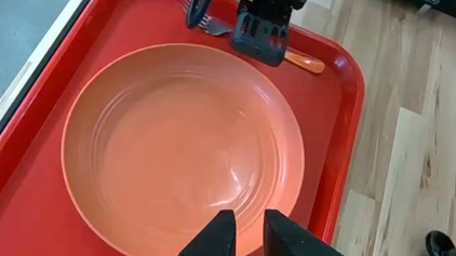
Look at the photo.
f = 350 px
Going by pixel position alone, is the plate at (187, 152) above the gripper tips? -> yes
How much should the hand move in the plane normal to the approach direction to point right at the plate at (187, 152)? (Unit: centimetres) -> left 4.9 cm / down 6.5 cm
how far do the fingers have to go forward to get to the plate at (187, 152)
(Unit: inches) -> 11.0 in
